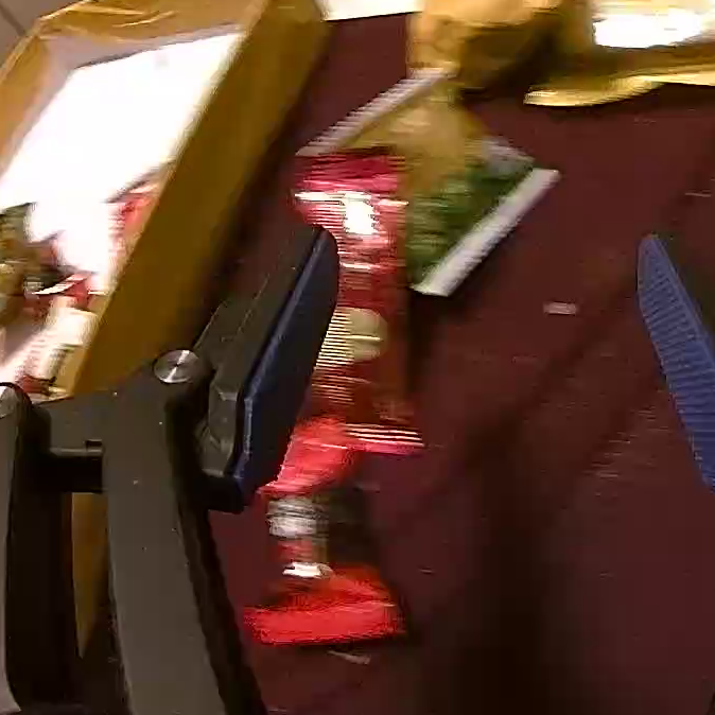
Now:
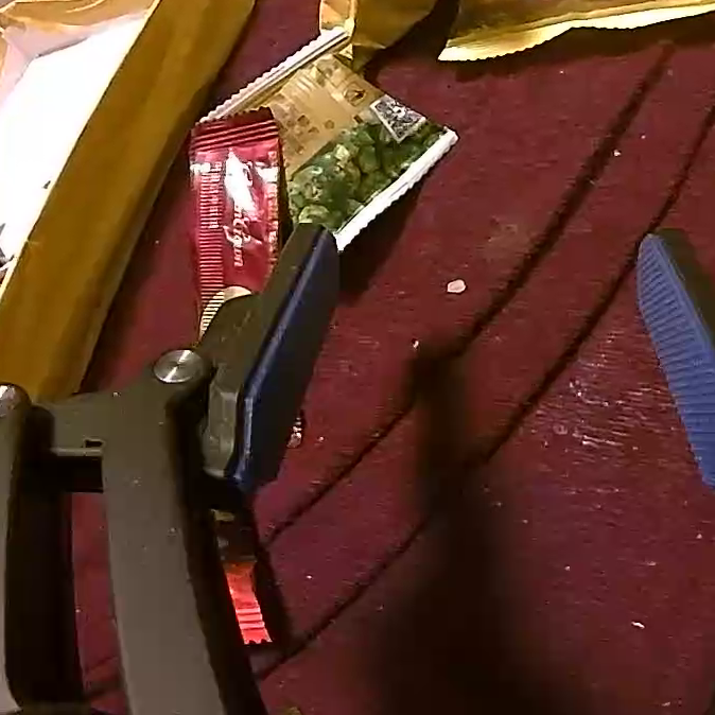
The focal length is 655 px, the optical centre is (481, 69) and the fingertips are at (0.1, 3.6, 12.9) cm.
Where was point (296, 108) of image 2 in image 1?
[412, 145]
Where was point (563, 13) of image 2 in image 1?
[649, 67]
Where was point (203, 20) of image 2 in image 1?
[283, 48]
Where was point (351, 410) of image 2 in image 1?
[457, 428]
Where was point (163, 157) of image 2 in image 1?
[246, 179]
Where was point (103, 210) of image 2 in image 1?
[194, 230]
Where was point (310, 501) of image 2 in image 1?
[412, 519]
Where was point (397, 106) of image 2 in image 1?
[503, 146]
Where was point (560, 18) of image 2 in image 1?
[646, 71]
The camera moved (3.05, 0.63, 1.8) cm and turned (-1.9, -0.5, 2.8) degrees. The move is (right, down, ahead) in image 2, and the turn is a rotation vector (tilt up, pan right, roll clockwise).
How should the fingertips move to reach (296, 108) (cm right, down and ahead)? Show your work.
In image 1: (412, 145)
Lens distortion: small
Corrected for the turn = (412, 145) rotated by (1.9, 0.5, -2.8) degrees = (421, 126)
Parallax in x = 421 - 296 = 125 px
Pixels from centre = 421 - 481 = -60 px
Depth = (focal length · move right - pixels from centre · move ahead) / parallax = (655 · 3.05 - (-60) · 1.8) / 125 = (1997.75 - (-108)) / 125 = 2105.75 / 125 = 16.8 cm
Right of the camera = (x - centre x) · depth / focal length = (296 - 481) · 16.8 / 655 = -4.7 cm
Down from the camera = (y - centre y) · depth / focal length = (108 - 69) · 16.8 / 655 = 1.0 cm
Offset = (right, down, depth) - fingertips = (-4.7, 1.0, 16.8) - (0.1, 3.6, 12.9) = (-4.8, -2.6, 3.9) cm
Would closing now pinch that exact spot? no
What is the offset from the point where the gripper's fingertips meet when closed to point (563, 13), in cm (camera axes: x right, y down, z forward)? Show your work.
In image 1: (649, 67)
Lens distortion: small
Corrected for the turn = (649, 67) rotated by (1.9, 0.5, -2.8) degrees = (654, 37)
Parallax in x = 654 - 563 = 91 px
Pixels from centre = 654 - 481 = 173 px
Depth = (focal length · move right - pixels from centre · move ahead) / parallax = (655 · 3.05 - 173 · 1.8) / 91 = (1997.75 - 311.4) / 91 = 1686.35 / 91 = 18.5 cm
Right of the camera = (x - centre x) · depth / focal length = (563 - 481) · 18.5 / 655 = 2.3 cm
Down from the camera = (y - centre y) · depth / focal length = (13 - 69) · 18.5 / 655 = -1.6 cm
Offset = (right, down, depth) - fingertips = (2.3, -1.6, 18.5) - (0.1, 3.6, 12.9) = (2.2, -5.2, 5.6) cm
Would closing now pinch that exact spot? no
